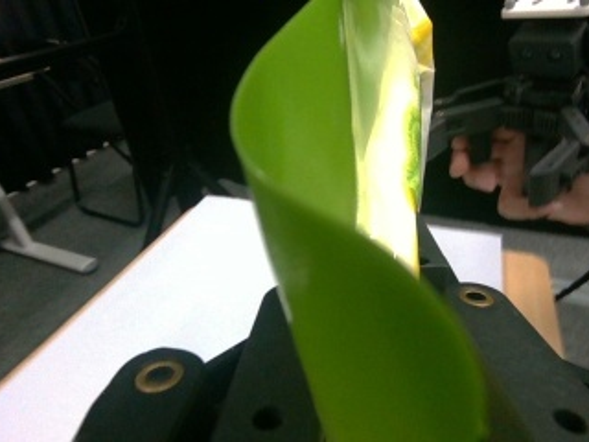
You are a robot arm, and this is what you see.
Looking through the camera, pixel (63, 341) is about nineteen inches away.
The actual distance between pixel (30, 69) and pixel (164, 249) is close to thirty-three inches.
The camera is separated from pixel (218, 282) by twenty-two inches.
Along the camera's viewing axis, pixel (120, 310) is twenty-one inches out.
